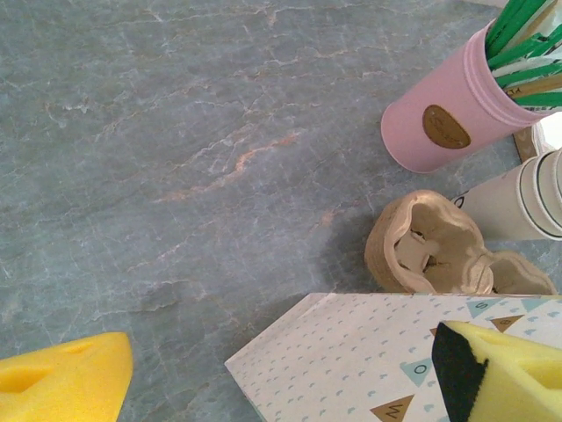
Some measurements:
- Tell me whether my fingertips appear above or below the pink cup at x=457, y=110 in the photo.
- The fingertips appear below the pink cup at x=457, y=110 in the photo.
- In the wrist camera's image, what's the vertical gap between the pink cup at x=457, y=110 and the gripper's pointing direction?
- 16 mm up relative to the gripper axis.
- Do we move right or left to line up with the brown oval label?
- The brown oval label? right.
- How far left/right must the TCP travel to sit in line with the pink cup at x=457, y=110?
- That's 171 mm to the right.
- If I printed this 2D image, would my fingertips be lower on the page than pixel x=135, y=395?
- No.
